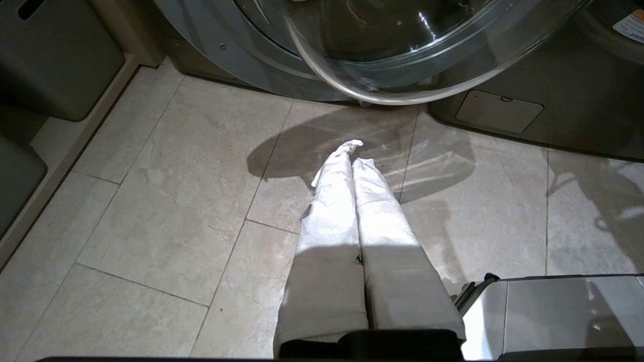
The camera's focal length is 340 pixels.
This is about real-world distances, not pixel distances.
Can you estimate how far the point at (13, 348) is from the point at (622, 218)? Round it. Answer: 140cm
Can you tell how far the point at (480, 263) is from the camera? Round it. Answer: 77cm
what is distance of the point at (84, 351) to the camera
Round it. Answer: 72cm
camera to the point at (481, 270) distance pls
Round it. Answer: 76cm
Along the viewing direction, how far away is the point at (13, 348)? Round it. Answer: 72cm
